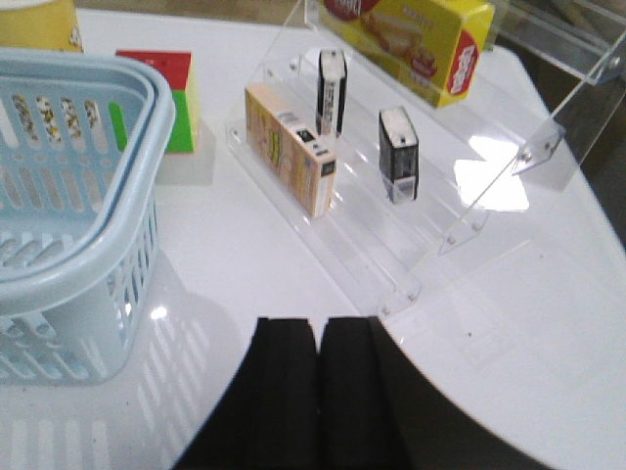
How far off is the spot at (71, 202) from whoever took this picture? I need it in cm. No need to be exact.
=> Around 47 cm.
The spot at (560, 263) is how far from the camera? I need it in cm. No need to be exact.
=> Around 52 cm.
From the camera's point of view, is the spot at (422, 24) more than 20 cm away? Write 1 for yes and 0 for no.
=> 1
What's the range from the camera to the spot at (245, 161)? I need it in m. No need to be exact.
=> Around 0.58 m.
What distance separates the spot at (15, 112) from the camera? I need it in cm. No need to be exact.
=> Around 40 cm.
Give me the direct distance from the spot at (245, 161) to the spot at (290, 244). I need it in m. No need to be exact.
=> Around 0.14 m.
